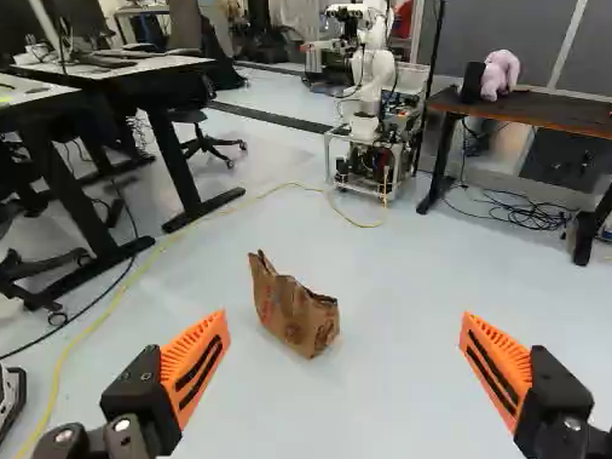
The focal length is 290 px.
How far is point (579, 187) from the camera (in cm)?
178.7
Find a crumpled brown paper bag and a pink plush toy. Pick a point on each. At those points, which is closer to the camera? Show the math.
Crumpled brown paper bag: pixel (295, 314), depth: about 101.2 cm
Pink plush toy: pixel (500, 72), depth: about 145.0 cm
Compare the depths: 101.2 < 145.0
Closer to the camera: crumpled brown paper bag
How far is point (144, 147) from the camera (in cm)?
266.4
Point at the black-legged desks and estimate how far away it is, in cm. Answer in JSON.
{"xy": [162, 67], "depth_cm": 116.5}
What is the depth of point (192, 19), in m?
1.693
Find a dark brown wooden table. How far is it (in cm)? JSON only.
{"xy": [540, 110], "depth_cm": 137.5}
